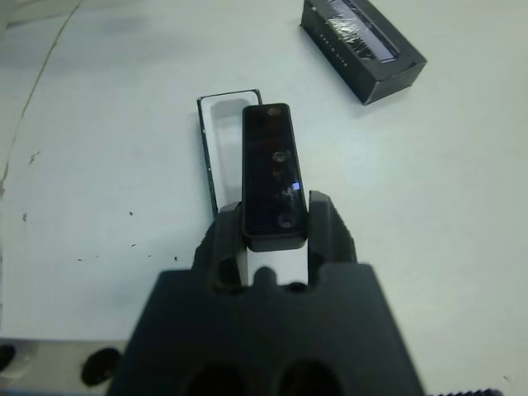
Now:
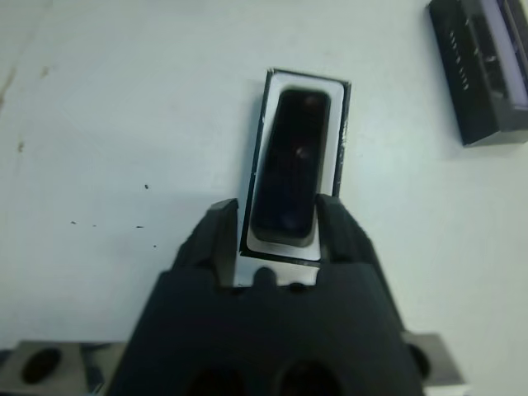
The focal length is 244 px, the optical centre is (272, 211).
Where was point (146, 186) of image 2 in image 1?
[130, 213]
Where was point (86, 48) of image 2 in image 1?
[58, 131]
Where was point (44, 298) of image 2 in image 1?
[67, 331]
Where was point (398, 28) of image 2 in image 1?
[284, 46]
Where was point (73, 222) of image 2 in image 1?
[78, 260]
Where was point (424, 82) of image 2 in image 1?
[317, 74]
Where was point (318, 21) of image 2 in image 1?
[226, 61]
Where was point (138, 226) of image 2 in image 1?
[132, 245]
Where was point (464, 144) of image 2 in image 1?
[363, 103]
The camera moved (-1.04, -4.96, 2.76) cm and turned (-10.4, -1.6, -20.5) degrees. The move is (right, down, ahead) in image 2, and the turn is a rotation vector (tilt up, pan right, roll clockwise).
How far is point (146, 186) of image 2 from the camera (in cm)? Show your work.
In image 1: (130, 213)
Lens distortion: small
Without the rotation = (130, 213) rotated by (10.4, 1.6, 20.5) degrees = (151, 119)
Shift in y = 119 - 186 = -67 px
Pixels from centre = 119 - 211 = -92 px
Depth = (focal length * move down - pixels from centre * move ahead) / shift = (244 * (-4.96) - (-92) * 2.76) / (-67) = (-1210.24 - (-253.92)) / (-67) = -956.32 / (-67) = 14.3 cm
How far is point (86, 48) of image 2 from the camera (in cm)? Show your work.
In image 1: (58, 131)
Lens distortion: small
Without the rotation = (58, 131) rotated by (10.4, 1.6, 20.5) degrees = (100, 4)
Shift in y = 4 - 48 = -44 px
Pixels from centre = 4 - 211 = -207 px
Depth = (focal length * move down - pixels from centre * move ahead) / shift = (244 * (-4.96) - (-207) * 2.76) / (-44) = (-1210.24 - (-571.32)) / (-44) = -638.92 / (-44) = 14.5 cm
